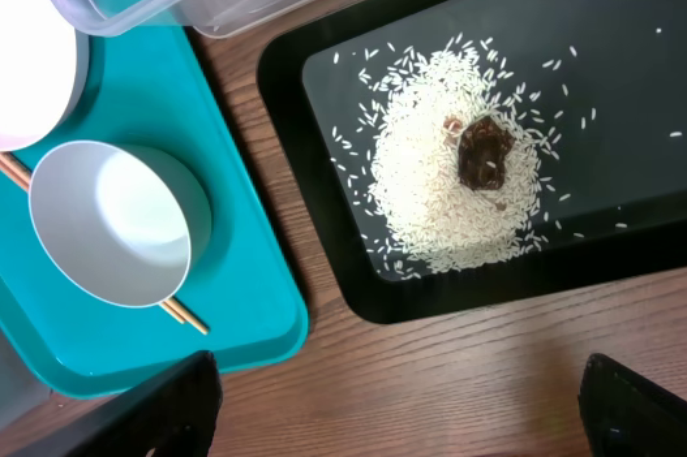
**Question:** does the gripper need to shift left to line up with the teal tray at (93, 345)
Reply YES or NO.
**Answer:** YES

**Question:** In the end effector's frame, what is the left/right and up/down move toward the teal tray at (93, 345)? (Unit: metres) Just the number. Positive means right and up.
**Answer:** (-0.288, -0.199)

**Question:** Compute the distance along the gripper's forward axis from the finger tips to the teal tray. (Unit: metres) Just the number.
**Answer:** 0.236

